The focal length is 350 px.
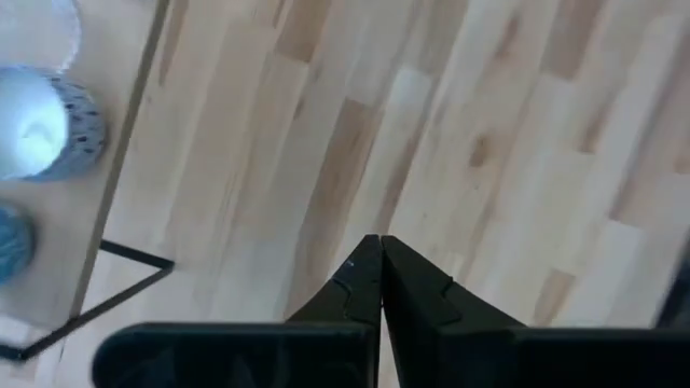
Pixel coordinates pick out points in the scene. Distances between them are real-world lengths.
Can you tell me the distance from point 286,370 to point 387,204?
33.0 cm

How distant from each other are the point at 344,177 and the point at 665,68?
347mm

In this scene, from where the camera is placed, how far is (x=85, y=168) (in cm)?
21.0

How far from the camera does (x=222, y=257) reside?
1.196 ft

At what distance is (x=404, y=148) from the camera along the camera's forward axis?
0.357 metres

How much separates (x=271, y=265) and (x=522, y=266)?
10.49 inches

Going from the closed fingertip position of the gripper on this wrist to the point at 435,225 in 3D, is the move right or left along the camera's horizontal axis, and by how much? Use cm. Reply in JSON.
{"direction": "right", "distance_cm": 8.2}

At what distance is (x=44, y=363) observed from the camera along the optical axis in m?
0.371

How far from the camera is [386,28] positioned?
1.137ft

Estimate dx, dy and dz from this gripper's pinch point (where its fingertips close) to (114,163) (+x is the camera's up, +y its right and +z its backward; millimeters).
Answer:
(40, -154, -105)

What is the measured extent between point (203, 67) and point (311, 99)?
112mm

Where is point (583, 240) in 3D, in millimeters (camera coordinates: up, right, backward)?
(-47, 252, -368)

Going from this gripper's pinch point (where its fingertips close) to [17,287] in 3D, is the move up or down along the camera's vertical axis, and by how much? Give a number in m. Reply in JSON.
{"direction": "down", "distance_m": 0.037}

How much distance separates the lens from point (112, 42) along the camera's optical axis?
0.205 metres

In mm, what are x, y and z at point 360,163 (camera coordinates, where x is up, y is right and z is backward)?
(35, 14, -358)

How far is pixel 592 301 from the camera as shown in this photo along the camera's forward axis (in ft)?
1.228

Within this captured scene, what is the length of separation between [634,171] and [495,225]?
15.7cm

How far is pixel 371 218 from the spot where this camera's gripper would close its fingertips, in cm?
25.4

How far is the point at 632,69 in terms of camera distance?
0.353m

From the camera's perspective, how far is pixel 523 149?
35.9 cm

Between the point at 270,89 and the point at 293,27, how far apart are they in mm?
66

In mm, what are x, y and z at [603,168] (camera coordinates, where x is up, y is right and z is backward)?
(30, 268, -362)
